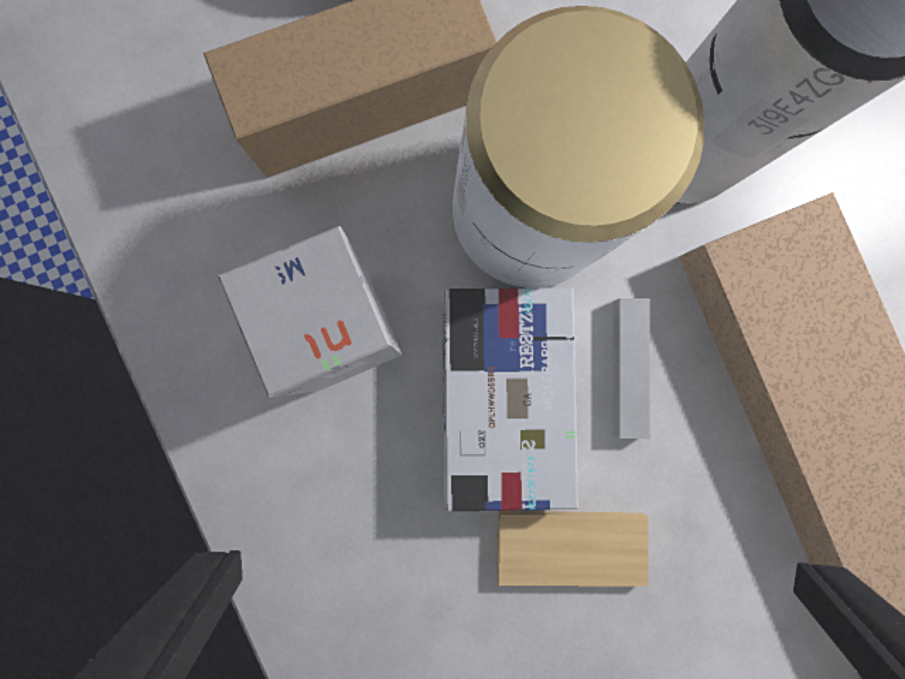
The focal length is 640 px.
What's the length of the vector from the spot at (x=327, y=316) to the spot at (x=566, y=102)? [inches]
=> 3.8 in
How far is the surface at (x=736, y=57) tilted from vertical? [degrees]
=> 0°
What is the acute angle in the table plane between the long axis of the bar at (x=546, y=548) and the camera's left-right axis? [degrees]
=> 1°
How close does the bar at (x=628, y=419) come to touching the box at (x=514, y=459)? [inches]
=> 0.9 in
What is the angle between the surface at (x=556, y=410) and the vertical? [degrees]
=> 90°
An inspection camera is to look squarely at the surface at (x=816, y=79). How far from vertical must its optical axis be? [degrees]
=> 90°
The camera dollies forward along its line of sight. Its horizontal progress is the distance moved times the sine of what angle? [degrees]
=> 4°
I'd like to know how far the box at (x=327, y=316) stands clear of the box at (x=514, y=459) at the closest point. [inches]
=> 0.7 in
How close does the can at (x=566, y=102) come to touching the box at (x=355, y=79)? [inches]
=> 0.8 in
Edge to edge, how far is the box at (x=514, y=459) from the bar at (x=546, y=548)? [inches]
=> 0.2 in
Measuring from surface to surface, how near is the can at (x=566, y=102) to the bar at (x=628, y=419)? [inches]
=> 0.8 in
